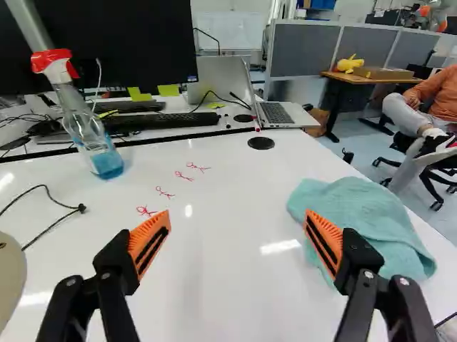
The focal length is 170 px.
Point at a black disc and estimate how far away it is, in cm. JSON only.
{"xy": [259, 142], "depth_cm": 56.9}
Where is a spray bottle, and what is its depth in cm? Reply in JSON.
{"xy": [83, 125], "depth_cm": 32.0}
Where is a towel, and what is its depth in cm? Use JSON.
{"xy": [353, 202], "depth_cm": 28.6}
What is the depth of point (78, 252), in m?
0.27
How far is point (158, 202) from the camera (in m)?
0.36
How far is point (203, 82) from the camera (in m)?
0.81
